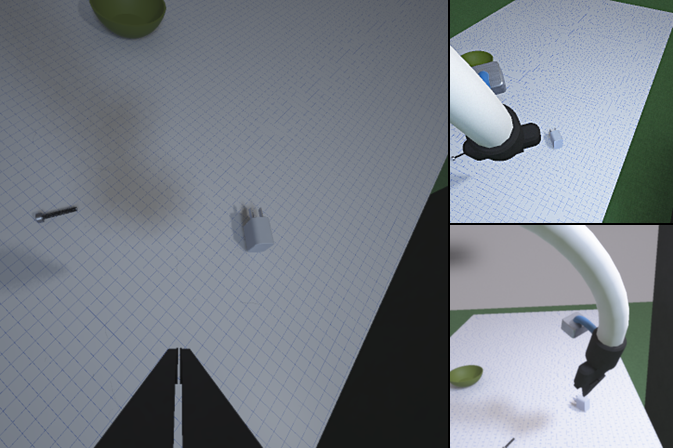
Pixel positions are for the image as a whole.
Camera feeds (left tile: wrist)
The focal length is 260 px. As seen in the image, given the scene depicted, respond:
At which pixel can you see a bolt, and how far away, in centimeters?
[42,217], 26.3 centimeters

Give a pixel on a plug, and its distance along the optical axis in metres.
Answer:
[257,232], 0.299 metres

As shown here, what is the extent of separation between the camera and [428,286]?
84.2 cm

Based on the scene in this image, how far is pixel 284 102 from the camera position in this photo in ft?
1.470

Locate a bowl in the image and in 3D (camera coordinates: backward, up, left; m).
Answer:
[128,9], at (-0.430, 0.369, 0.166)

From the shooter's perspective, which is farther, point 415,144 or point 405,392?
point 405,392

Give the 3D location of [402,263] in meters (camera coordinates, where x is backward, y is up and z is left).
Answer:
(-1.029, -0.140, -0.630)

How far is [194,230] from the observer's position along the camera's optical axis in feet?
1.035

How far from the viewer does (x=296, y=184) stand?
38.6 cm

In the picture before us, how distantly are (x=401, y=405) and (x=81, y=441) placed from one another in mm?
699

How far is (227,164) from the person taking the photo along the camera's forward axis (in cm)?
36.7

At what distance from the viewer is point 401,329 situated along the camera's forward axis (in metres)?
0.803

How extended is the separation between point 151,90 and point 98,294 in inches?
11.88

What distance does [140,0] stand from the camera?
16.85 inches

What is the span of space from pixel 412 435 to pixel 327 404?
46.3cm

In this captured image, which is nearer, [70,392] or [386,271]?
[70,392]

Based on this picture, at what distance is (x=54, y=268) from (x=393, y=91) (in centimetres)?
64.3

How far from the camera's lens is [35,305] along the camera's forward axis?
0.780 ft

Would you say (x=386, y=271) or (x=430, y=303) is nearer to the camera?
(x=386, y=271)

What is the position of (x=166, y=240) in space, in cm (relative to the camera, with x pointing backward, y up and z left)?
(-30.1, -2.0, 6.9)
